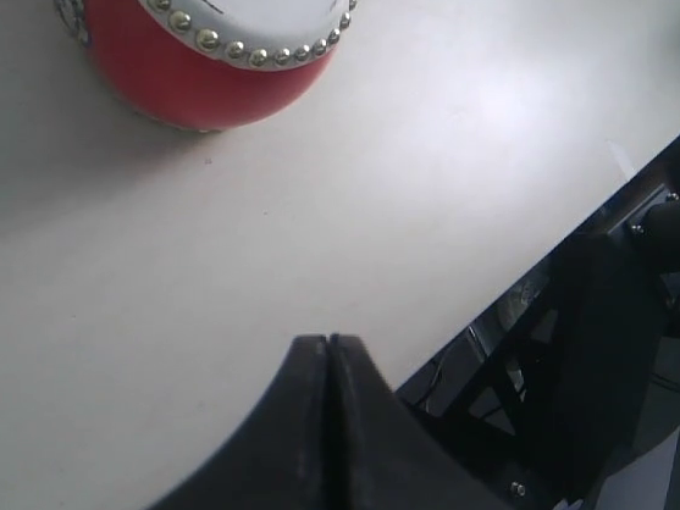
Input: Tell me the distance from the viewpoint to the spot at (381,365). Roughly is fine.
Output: about 40 cm
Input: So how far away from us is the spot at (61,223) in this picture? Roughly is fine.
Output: about 31 cm
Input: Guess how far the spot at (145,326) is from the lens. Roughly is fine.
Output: about 32 cm
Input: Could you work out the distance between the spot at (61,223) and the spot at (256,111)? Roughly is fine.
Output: about 12 cm
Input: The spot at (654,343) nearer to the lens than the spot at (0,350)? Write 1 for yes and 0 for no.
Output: 0
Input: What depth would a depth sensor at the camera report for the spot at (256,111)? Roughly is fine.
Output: about 31 cm
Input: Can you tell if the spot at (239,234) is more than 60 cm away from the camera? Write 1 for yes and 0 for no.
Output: 0
